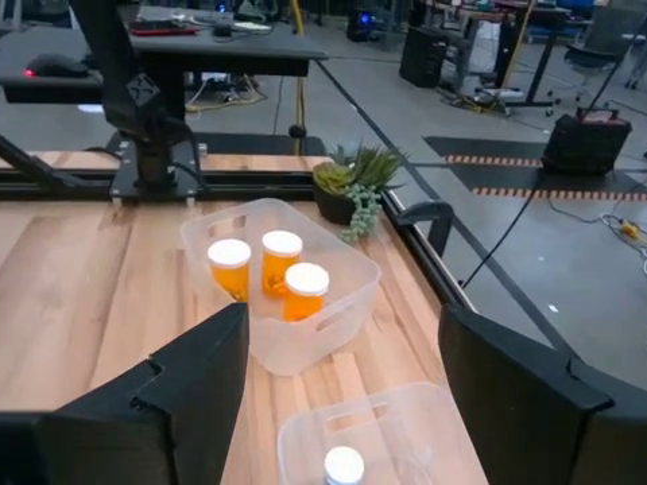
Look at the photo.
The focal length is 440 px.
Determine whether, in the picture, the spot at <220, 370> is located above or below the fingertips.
below
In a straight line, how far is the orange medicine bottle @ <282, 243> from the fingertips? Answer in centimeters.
38.7
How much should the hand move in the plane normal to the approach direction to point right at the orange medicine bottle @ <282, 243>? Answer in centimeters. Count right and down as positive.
[-4.0, 11.6]
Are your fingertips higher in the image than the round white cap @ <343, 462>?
yes
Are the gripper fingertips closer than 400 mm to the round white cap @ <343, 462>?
yes
